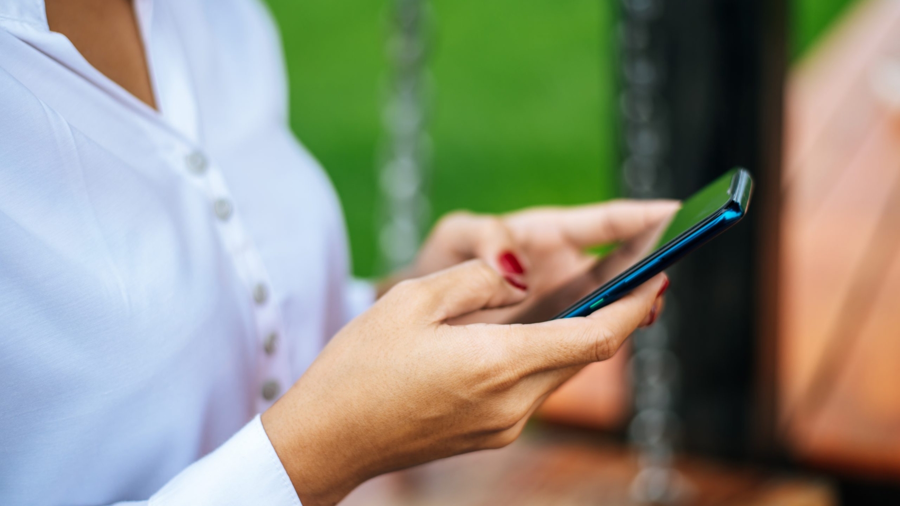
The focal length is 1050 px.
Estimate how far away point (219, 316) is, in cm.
54.9
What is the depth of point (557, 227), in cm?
66.1
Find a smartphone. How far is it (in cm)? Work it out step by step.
Location: (677, 237)
Endpoints: (554, 318), (752, 179)
Span in the image = sqrt((752 - 554)^2 + (318 - 179)^2) = 242 px
True span: about 11.5 cm
Depth = focal length * true span / span in the image = 1050 * 11.5 / 242 = 49.9 cm
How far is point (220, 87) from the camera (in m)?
0.62
